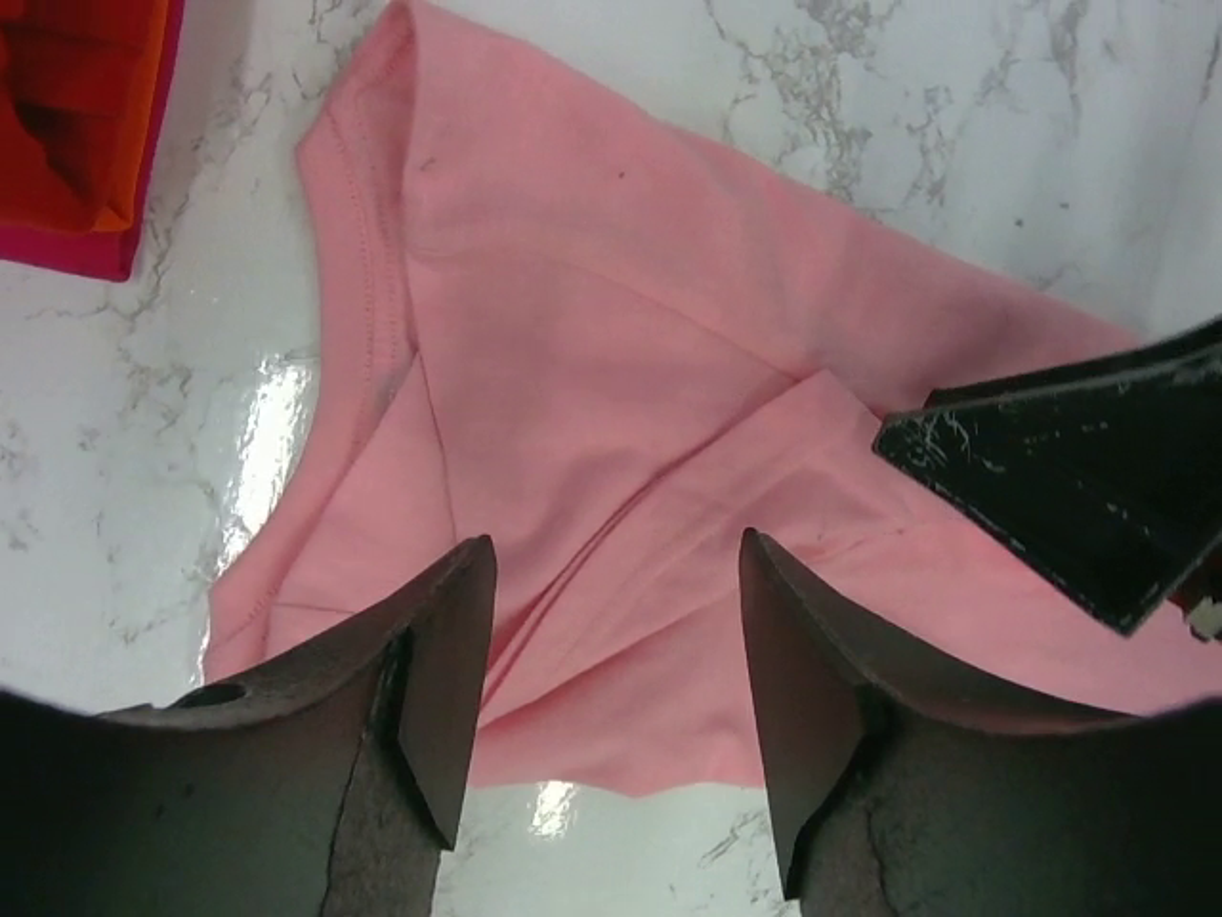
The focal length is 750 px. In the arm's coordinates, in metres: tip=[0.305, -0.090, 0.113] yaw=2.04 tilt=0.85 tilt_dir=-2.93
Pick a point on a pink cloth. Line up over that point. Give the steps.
Pink cloth: at (617, 348)
Where the gripper would land: (533, 499)
Gap right in the picture ≈ 0.027 m
Gap up in the picture ≈ 0.049 m
Picture right, in the arm's axes = (cos(yaw), sin(yaw)) = (cos(2.04), sin(2.04)) = (-0.452, 0.892)
Picture up, in the arm's axes = (-sin(yaw), cos(yaw)) = (-0.892, -0.452)
Move = gap right * picture right + gap up * picture up = 0.027 * (-0.452, 0.892) + 0.049 * (-0.892, -0.452) = (-0.056, 0.002) m
Target = tip + move = (0.305, -0.090) + (-0.056, 0.002) = (0.249, -0.088) m
Length of the move = sqrt((-0.056)^2 + 0.002^2) = 0.056 m
Lined up already (within 0.02 m)? 0.056 >= 0.02, so no
